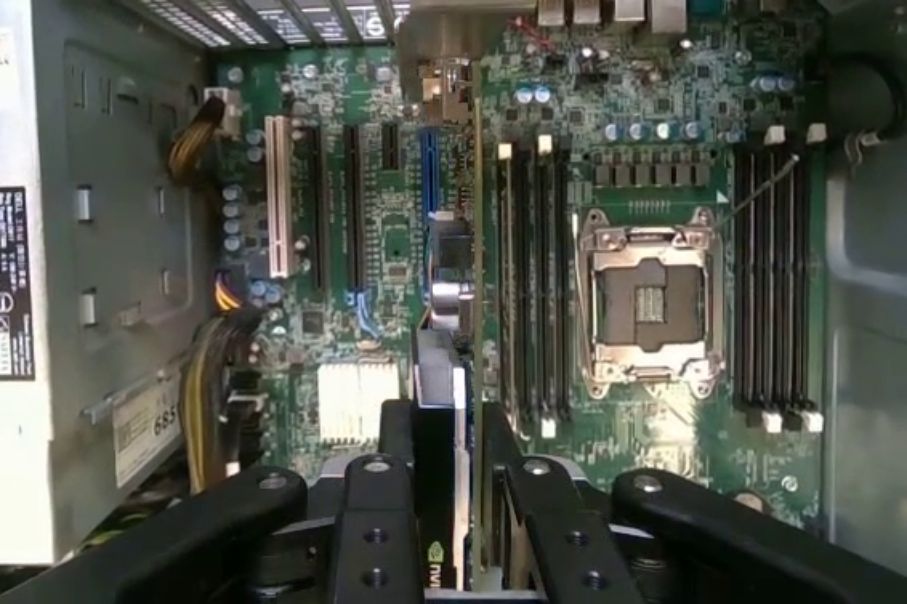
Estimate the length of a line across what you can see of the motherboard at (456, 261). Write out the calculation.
Physical size ~ 32.1 cm
Edge pixels: (218, 264), (821, 258)
Size in the image = sqrt((821 - 218)**2 + (264 - 258)**2) = 603 px
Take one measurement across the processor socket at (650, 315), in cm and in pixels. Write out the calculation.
Physical size ~ 8.2 cm
Edge pixels: (648, 228), (653, 381)
Size in the image = sqrt((653 - 648)**2 + (381 - 228)**2) = 153 px
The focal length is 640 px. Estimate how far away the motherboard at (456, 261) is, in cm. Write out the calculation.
Depth = focal length * physical size / size in the image = 640 * 32.1 / 603 = 34.1 cm
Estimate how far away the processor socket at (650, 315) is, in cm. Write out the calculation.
Depth = focal length * physical size / size in the image = 640 * 8.2 / 153 = 34.3 cm
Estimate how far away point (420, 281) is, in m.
0.345
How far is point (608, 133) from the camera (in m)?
0.327
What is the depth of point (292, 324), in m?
0.350
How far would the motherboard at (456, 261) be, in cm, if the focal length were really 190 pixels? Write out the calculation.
Depth = focal length * physical size / size in the image = 190 * 32.1 / 603 = 10.1 cm
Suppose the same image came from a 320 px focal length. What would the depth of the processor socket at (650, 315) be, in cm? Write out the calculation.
Depth = focal length * physical size / size in the image = 320 * 8.2 / 153 = 17.2 cm
